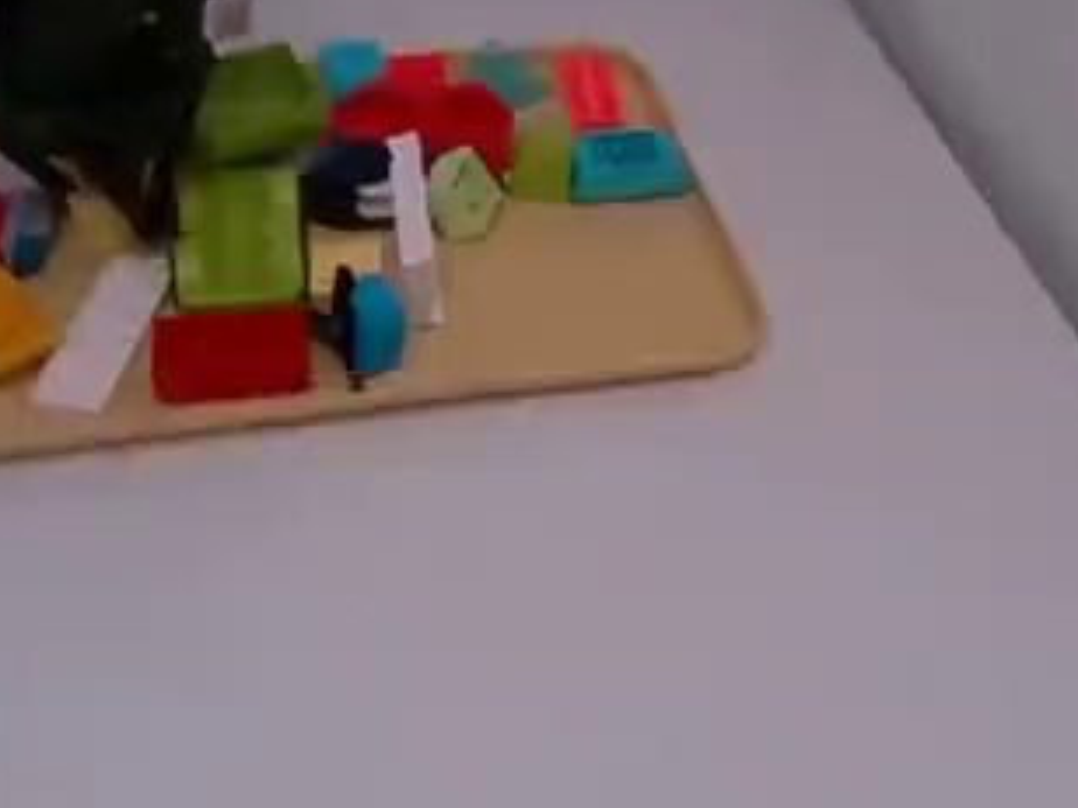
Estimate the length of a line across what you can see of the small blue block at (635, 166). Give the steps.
Real size ≈ 6.0 cm
Opposite edges: (572, 166), (687, 166)
Size in the image = 687 - 572 = 115 px
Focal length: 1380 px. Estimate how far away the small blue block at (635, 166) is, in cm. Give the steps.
Distance from the camera = focal length × real size / size in the image = 1380 × 6.0 / 115 = 72.0 cm
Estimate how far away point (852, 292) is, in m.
0.672
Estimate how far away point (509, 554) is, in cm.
53.8
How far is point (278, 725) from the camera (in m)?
0.474
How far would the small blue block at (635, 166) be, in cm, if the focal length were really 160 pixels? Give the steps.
Distance from the camera = focal length × real size / size in the image = 160 × 6.0 / 115 = 8.3 cm
